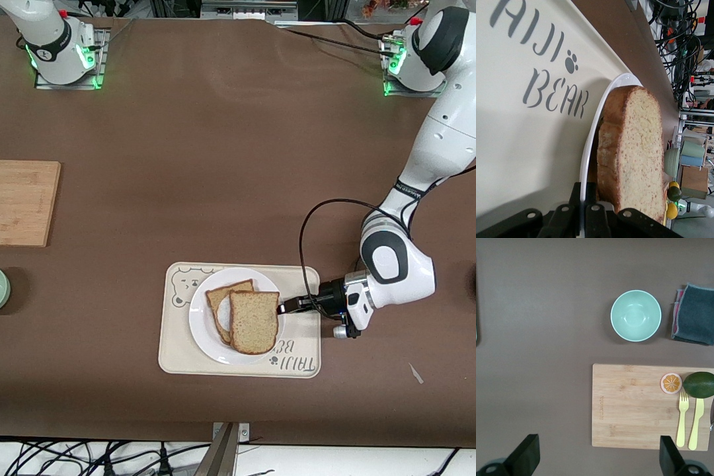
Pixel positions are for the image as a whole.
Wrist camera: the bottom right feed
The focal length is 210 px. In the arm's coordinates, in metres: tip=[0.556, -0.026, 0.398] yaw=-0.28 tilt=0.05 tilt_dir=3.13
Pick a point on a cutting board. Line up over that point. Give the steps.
Cutting board: at (629, 402)
Spot straight below the gripper: (616, 370)
Offset right in the picture: about 0.037 m
Offset up in the picture: about -0.089 m
Picture right, in the arm's axes = (cos(yaw), sin(yaw)) = (cos(-0.28), sin(-0.28)) = (0.961, -0.276)
Picture up, in the arm's axes = (-sin(yaw), cos(yaw)) = (0.276, 0.961)
Move = offset right * picture right + offset up * picture up = 0.037 * (0.961, -0.276) + (-0.089) * (0.276, 0.961) = (0.011, -0.096) m
New position = tip + move = (0.556, -0.026) + (0.011, -0.096) = (0.567, -0.122) m
Length of the move = sqrt(0.011^2 + (-0.096)^2) = 0.097 m
Lined up already (within 0.02 m)? 0.097 >= 0.02, so no
